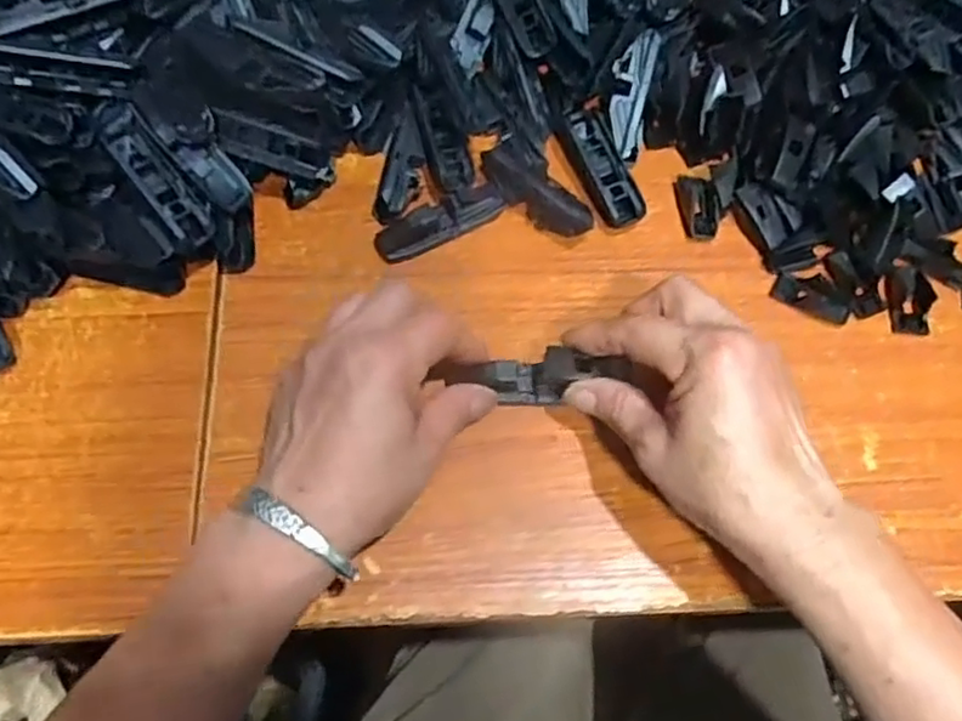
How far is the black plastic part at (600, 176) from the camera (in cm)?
43.0
